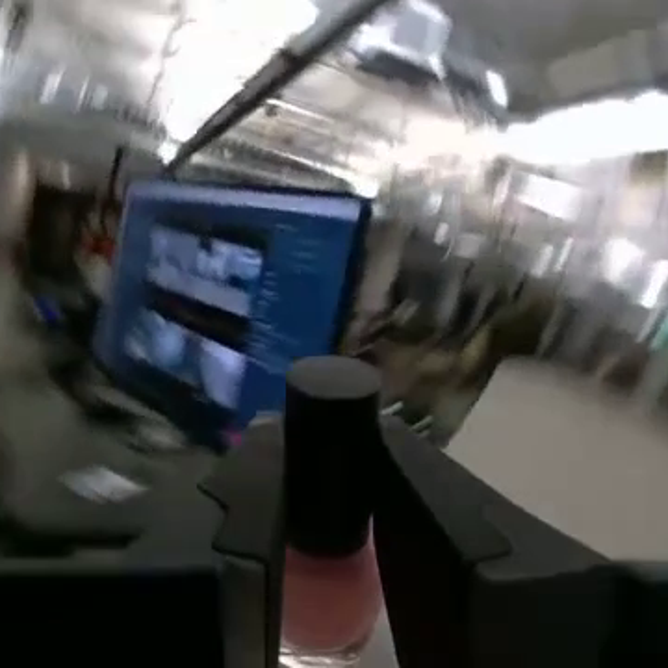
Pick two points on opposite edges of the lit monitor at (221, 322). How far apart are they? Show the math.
Actual size ≈ 43.5 cm
Edges: (194, 441), (253, 186)
Apparent size = sqrt((253 - 194)^2 + (441 - 186)^2) = 262 px
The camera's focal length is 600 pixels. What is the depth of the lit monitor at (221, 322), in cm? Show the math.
Distance = focal length * actual size / apparent size = 600 * 43.5 / 262 = 99.6 cm
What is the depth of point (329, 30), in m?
2.363
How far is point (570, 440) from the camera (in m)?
0.440
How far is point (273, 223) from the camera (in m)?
0.875
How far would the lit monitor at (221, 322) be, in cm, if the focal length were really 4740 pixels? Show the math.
Distance = focal length * actual size / apparent size = 4740 * 43.5 / 262 = 787.0 cm
